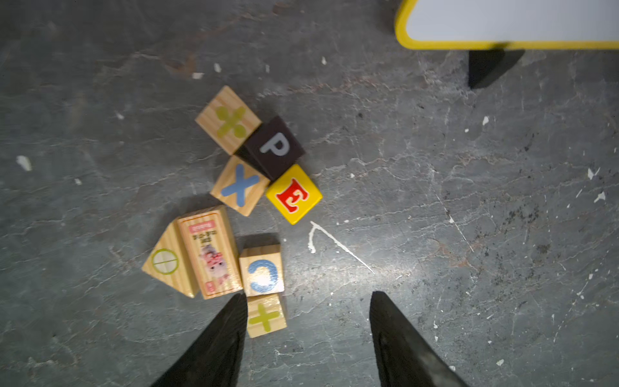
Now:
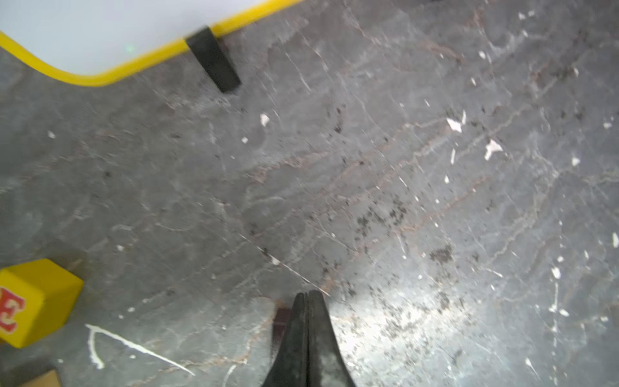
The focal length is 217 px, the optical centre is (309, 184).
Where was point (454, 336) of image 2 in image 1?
[526, 293]
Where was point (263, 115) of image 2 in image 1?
[486, 117]
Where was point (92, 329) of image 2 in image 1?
[314, 226]
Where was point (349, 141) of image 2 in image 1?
[529, 159]
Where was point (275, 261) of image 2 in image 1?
[451, 221]
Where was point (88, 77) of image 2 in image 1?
[412, 40]
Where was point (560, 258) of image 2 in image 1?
[596, 270]
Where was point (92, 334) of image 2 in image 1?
[313, 229]
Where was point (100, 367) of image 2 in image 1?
[312, 252]
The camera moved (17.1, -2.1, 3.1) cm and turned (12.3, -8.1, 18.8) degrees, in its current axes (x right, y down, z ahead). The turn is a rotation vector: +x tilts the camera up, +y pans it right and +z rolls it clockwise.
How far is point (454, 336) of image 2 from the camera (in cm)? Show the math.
In image 1: (526, 293)
Lens distortion: small, but non-square pixels can throw off triangulation
Estimated depth ≈ 12.0 cm
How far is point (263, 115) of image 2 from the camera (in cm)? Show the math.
In image 1: (486, 117)
Lens distortion: small
Without the rotation = (486, 117) rotated by (-12.3, 8.1, -18.8) degrees = (500, 100)
Disparity in x = 500 − 263 = 237 px
Pixels from centre = 500 − 309 = 191 px
Depth = (focal length × move right − pixels from centre × move ahead) / disparity = (217 × 17.1 − 191 × 3.1) / 237 = (3710.7 − 592.1) / 237 = 3118.6 / 237 = 13.2 cm
